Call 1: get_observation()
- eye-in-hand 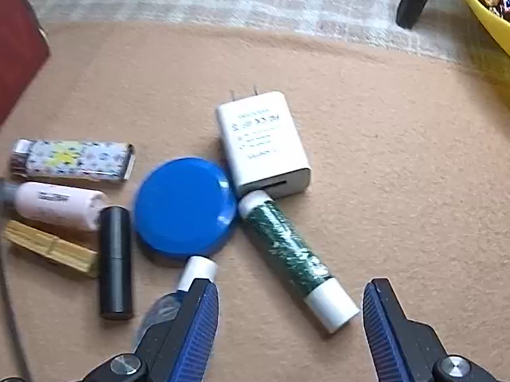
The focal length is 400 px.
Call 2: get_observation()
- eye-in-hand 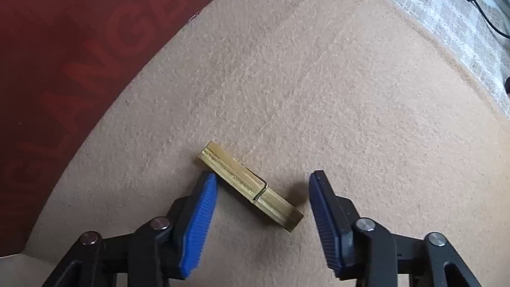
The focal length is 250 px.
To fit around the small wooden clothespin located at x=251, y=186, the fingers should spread 1.2 cm.
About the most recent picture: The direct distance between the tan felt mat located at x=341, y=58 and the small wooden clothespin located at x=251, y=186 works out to 9.5 cm.
